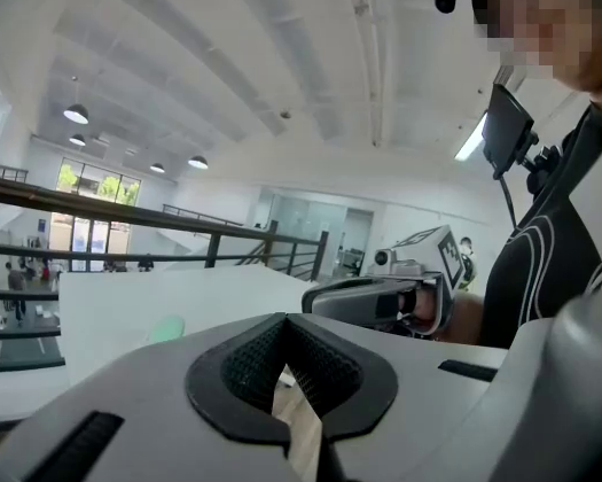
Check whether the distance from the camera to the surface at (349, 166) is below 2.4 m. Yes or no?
No
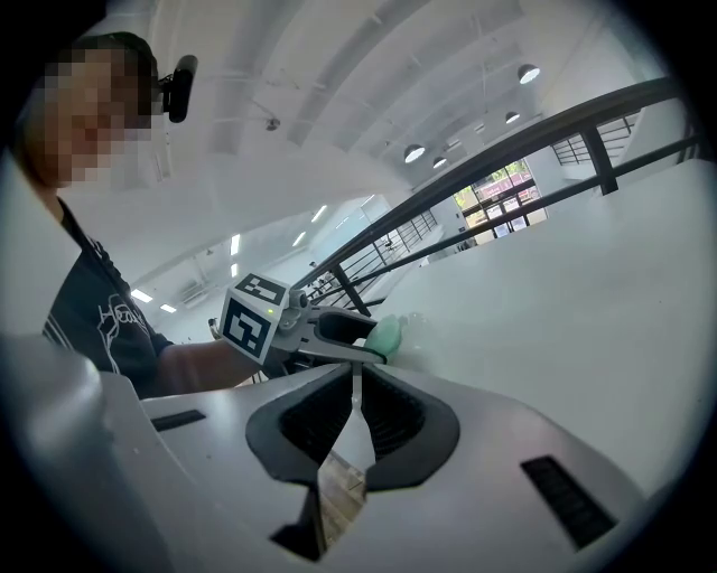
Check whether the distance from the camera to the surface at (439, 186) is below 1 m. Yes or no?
Yes
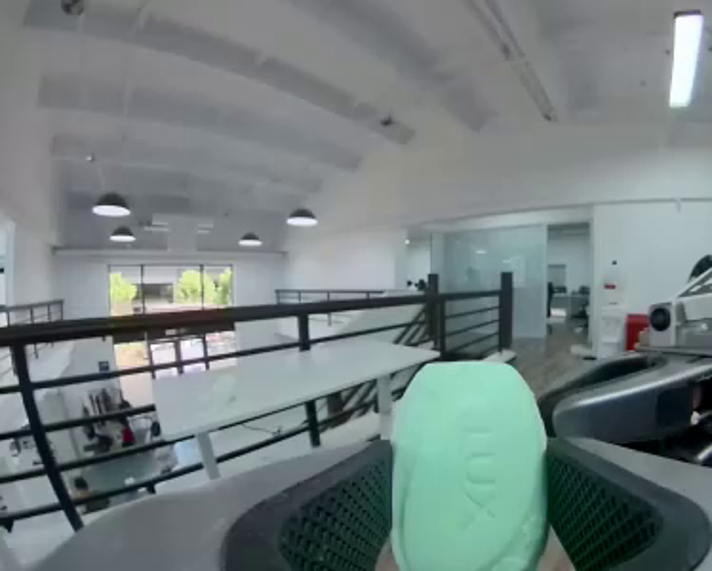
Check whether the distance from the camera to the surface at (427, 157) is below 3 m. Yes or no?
No
